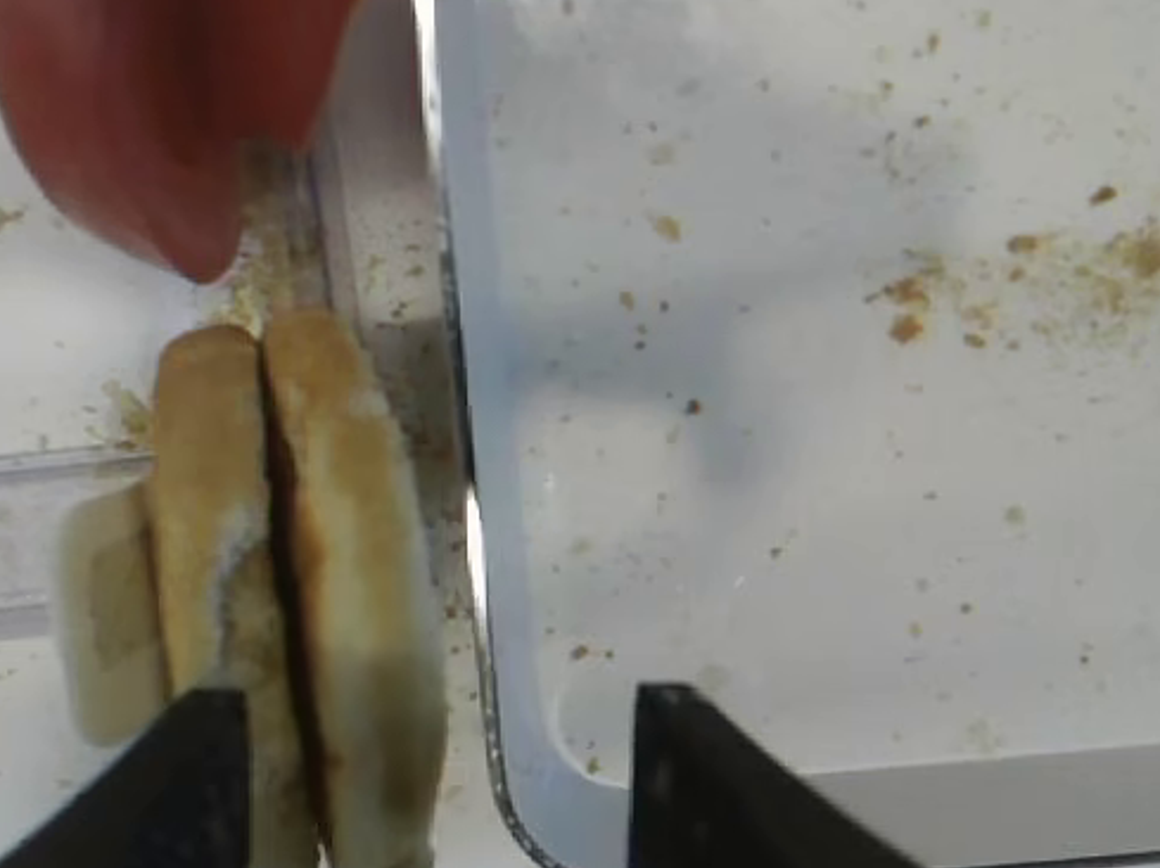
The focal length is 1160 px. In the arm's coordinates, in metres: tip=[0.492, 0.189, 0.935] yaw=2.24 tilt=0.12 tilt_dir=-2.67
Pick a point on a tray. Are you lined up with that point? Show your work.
Tray: pixel (810, 461)
Where the gripper would land: (437, 713)
Error right in the image ≈ 0.075 m
Error up in the image ≈ 0.009 m
Image right, in the arm's axes = (cos(yaw), sin(yaw)) = (cos(2.24), sin(2.24)) = (-0.620, 0.784)
Image up, in the arm's axes = (-sin(yaw), cos(yaw)) = (-0.784, -0.620)
Move = error right * image right + error up * image up = 0.075 * (-0.620, 0.784) + 0.009 * (-0.784, -0.620) = (-0.054, 0.053) m
New position = tip + move = (0.492, 0.189) + (-0.054, 0.053) = (0.438, 0.242) m
Length of the move = sqrt((-0.054)^2 + 0.053^2) = 0.076 m
Lined up (within 0.02 m)? 0.076 >= 0.02, so no
